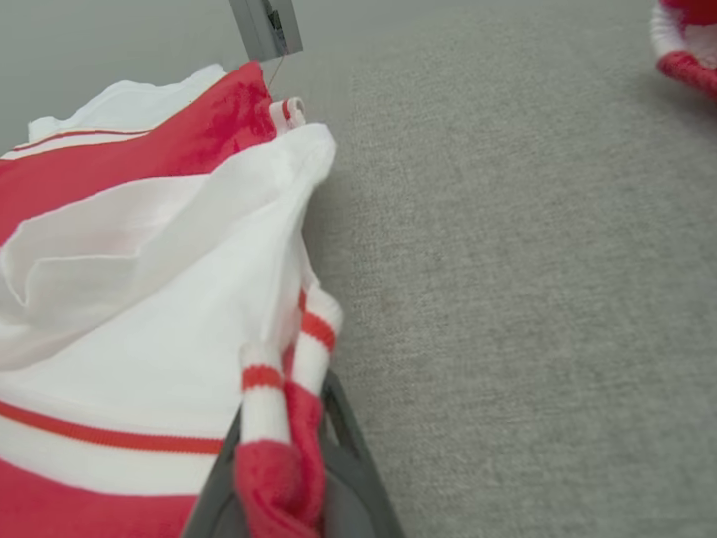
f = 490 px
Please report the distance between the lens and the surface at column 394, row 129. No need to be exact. About 0.22 metres.
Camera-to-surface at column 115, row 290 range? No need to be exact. Its depth is about 0.14 metres.
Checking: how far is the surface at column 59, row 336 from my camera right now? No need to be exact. About 0.14 metres from the camera.
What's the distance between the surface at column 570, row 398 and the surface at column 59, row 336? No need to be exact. I'd say 0.14 metres.
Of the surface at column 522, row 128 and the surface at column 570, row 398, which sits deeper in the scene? The farther one is the surface at column 522, row 128.
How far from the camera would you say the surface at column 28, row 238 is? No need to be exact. Its depth is about 0.16 metres.
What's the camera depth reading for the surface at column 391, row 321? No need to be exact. Looks like 0.14 metres.
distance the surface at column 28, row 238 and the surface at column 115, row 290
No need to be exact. Around 0.05 metres.
